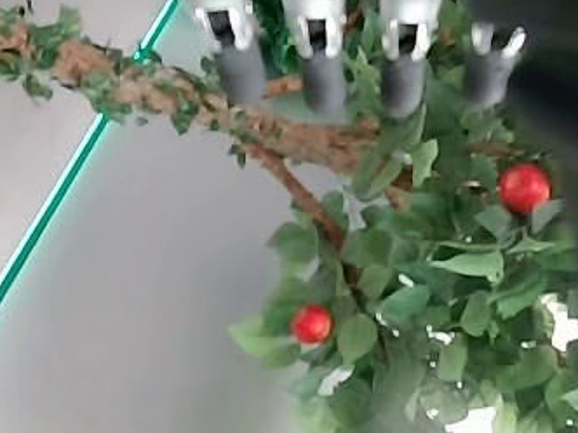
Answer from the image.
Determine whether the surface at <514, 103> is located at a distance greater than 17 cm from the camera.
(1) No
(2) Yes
(1)
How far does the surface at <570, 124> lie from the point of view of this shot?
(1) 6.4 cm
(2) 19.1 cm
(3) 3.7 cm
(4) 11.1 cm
(1)
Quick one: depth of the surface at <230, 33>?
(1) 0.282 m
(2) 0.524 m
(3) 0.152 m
(3)
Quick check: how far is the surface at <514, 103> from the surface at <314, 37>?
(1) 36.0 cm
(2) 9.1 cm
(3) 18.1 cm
(2)
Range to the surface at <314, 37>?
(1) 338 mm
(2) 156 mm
(2)
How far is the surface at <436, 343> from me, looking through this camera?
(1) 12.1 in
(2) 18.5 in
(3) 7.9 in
(2)
